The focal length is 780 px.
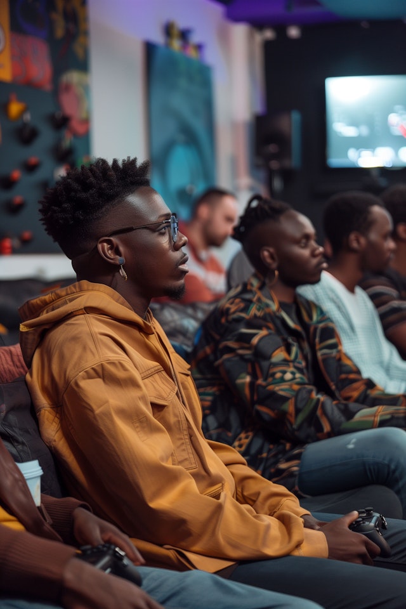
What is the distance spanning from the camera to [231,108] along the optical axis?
7.57 m

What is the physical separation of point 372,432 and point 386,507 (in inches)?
8.7

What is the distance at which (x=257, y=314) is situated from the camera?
97.3 inches

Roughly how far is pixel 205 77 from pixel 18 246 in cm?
310

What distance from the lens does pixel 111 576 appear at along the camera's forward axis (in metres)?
1.15

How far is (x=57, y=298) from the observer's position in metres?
1.66

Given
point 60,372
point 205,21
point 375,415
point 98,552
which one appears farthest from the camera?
point 205,21

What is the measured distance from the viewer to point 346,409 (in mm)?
2389

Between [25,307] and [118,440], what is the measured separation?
43 cm

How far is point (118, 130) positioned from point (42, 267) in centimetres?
138

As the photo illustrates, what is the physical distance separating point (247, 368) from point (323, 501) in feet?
1.45

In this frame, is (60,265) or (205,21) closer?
(60,265)

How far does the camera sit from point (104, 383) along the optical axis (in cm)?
145

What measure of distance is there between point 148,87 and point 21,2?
1.62m

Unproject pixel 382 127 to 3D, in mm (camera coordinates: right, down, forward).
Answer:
(1769, -1750, 7680)

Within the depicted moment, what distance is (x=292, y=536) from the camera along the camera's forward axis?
154cm

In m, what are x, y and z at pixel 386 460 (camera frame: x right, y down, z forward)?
(0.51, 0.43, 2.16)

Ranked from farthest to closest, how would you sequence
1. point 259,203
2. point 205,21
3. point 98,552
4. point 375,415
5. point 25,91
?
point 205,21 > point 25,91 > point 259,203 > point 375,415 > point 98,552

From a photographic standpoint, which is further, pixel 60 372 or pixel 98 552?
pixel 60 372

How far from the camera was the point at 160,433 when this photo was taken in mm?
1505

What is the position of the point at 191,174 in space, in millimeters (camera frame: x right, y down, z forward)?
(-95, -1111, 6633)

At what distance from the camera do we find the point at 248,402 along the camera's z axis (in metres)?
2.30

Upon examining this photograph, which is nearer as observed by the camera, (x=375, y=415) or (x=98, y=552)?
(x=98, y=552)
